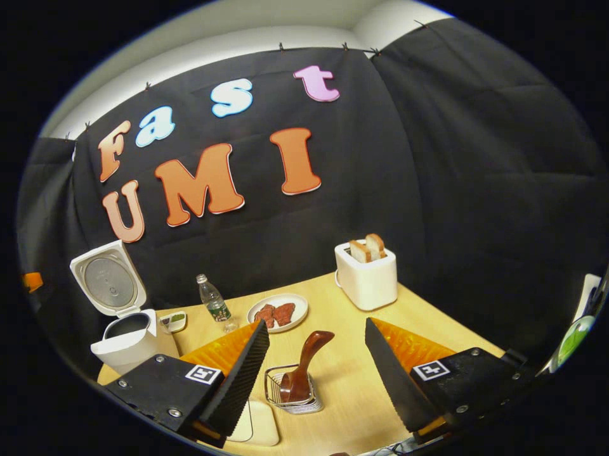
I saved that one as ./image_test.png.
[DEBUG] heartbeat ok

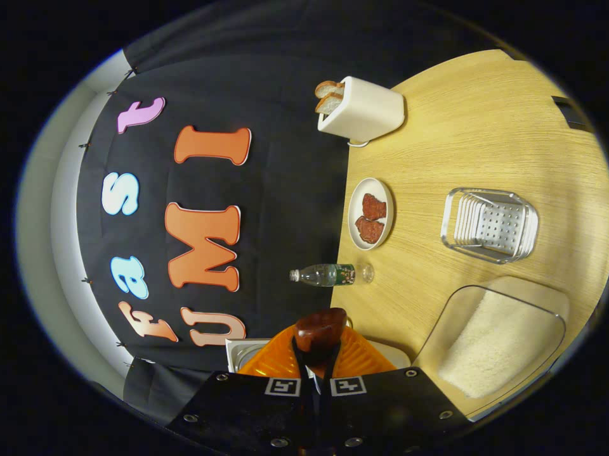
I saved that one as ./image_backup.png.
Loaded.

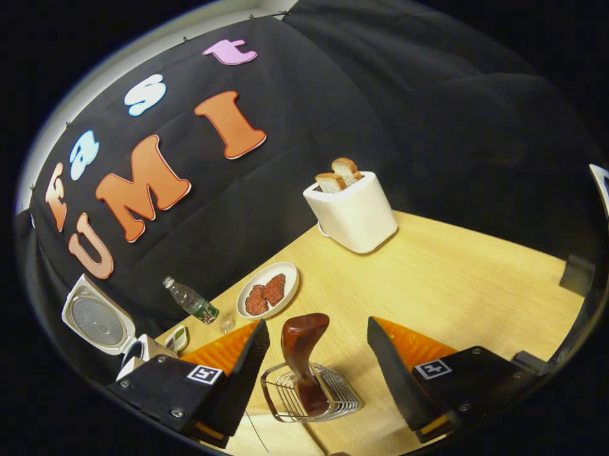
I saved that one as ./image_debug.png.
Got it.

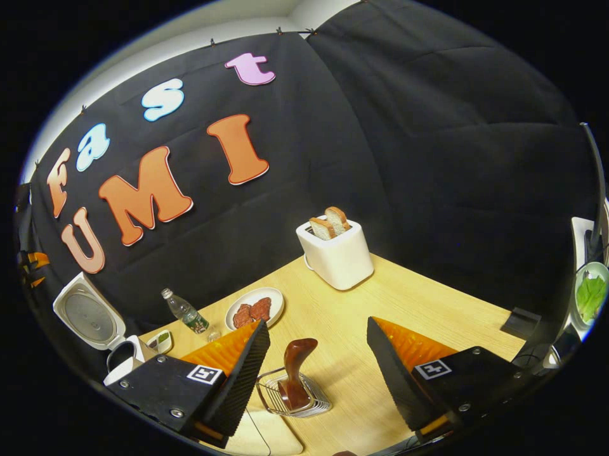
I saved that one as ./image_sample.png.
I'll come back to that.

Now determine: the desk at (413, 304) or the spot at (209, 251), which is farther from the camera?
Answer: The spot at (209, 251)
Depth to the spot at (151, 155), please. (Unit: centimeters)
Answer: 55.3cm
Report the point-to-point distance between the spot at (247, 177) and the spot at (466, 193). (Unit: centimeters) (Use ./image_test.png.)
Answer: 86.3cm
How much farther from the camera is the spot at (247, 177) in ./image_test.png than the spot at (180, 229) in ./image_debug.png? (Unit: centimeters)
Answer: 11.8cm
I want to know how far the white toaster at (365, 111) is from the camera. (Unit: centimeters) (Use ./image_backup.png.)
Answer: 34.3cm
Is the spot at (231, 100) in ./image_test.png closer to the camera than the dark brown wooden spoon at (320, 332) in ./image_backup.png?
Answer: No
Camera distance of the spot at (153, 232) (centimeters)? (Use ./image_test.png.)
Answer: 73.4cm
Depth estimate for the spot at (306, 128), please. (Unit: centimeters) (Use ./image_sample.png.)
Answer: 74.6cm
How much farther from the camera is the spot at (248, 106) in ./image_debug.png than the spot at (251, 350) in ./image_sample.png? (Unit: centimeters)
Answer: 49.8cm
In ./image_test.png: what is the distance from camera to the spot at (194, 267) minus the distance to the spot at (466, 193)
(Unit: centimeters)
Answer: 20.5cm
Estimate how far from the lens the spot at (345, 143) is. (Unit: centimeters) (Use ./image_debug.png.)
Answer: 72.3cm
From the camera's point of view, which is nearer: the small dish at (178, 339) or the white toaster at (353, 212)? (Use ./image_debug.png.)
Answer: The white toaster
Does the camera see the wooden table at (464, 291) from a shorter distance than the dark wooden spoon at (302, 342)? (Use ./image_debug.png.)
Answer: No
